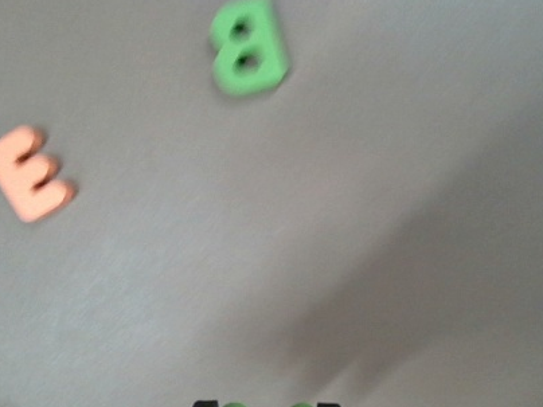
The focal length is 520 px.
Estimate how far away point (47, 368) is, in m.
0.213
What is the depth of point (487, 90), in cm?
19.7
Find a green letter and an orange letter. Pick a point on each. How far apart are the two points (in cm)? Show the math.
Green letter: pixel (250, 63), depth ~ 19.5 cm
Orange letter: pixel (23, 173), depth ~ 19.6 cm
Offset in the image plane ~ 9.5 cm
Depth offset = 19.6 - 19.5 = 0.1 cm
Distance = sqrt(offset in the image plane**2 + depth offset**2) = sqrt(9.5**2 + 0.1**2) = 9.5 cm
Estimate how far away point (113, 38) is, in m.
0.197
